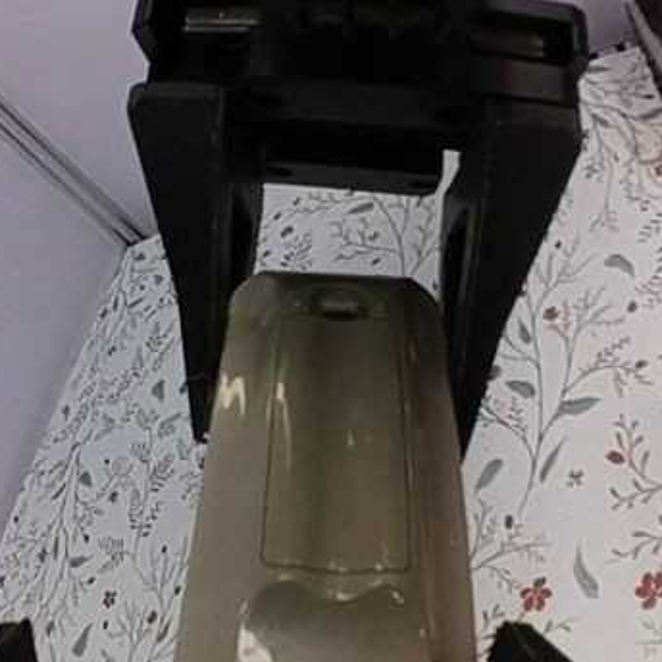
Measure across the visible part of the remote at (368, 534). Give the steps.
Real span: about 4.5 cm
Opposite edges: (195, 534), (464, 534)
Apparent span = 464 - 195 = 269 px
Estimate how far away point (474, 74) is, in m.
0.119
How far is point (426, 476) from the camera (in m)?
0.108
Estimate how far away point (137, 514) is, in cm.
55.3
